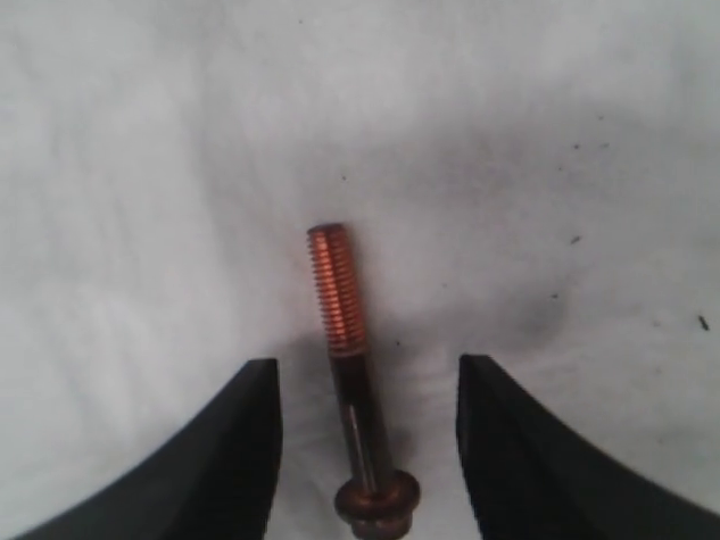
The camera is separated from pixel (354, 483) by 138 millimetres.
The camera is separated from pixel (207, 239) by 130 millimetres.
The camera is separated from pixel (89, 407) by 137 millimetres.
